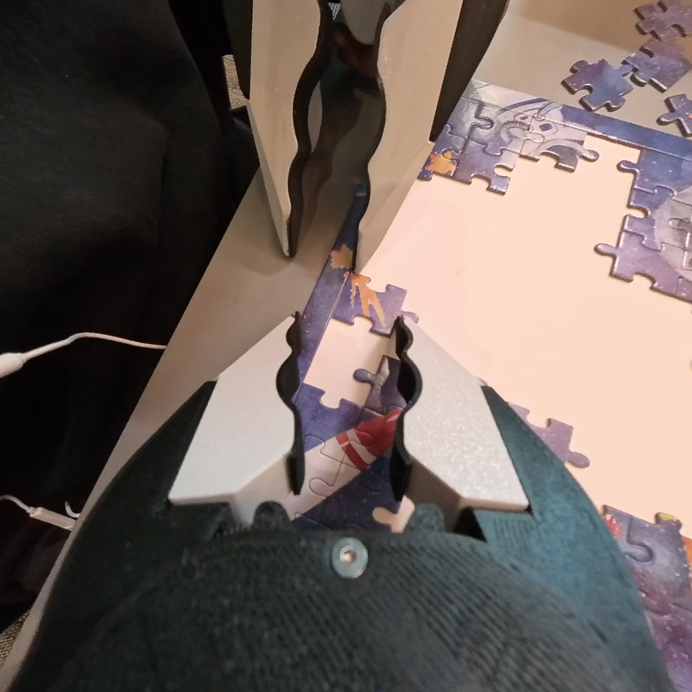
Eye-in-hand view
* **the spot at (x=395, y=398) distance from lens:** 14.8 cm
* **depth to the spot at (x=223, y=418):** 8.0 cm
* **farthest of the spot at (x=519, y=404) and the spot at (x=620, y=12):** the spot at (x=620, y=12)
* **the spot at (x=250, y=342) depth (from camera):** 15.8 cm
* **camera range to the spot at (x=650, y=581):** 12.8 cm
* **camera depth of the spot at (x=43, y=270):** 11.9 cm
